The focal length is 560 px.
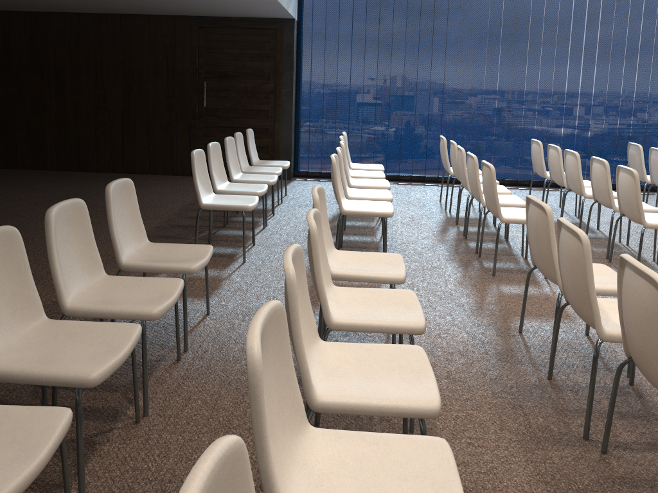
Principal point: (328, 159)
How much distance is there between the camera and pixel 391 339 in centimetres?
334

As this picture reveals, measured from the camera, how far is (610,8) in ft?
27.5

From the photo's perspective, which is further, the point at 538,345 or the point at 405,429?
the point at 538,345

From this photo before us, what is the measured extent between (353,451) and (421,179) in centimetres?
744

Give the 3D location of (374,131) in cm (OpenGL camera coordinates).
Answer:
(71, 43, -883)

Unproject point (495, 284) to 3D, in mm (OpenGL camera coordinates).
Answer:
(1289, -963, -4353)

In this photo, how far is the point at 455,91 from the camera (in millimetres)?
8674

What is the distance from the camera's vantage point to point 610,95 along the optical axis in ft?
28.0

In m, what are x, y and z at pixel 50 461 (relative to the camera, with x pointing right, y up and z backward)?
(-1.08, -1.17, -2.18)

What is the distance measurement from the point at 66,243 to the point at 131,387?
2.50 ft

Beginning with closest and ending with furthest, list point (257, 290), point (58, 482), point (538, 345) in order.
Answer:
point (58, 482)
point (538, 345)
point (257, 290)

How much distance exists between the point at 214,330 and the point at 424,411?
6.17 ft

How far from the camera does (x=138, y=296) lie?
2.69 metres

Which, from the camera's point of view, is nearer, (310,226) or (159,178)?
(310,226)

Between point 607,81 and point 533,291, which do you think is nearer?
point 533,291

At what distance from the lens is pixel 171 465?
2.18 metres

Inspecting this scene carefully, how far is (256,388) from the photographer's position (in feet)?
4.08

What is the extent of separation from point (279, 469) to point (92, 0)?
7.09m

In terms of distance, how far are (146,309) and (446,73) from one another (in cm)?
694

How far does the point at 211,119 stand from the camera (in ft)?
28.6

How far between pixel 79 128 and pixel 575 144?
7.69m

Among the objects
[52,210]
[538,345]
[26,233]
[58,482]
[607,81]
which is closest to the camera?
[58,482]

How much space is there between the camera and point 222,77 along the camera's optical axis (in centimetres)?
864
